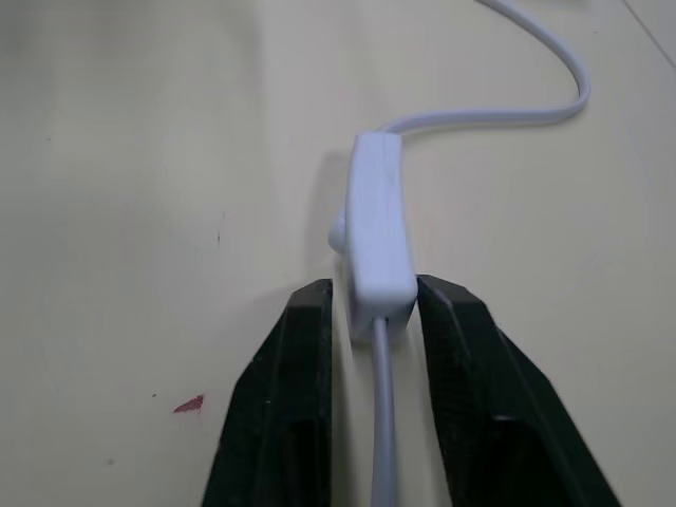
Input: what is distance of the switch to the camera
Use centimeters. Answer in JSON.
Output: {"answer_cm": 9.7}
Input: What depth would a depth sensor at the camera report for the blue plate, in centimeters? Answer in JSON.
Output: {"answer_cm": null}
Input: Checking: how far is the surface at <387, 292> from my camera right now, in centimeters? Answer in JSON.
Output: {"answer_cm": 8.8}
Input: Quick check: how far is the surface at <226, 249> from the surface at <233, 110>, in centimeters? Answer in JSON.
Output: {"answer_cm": 6.0}
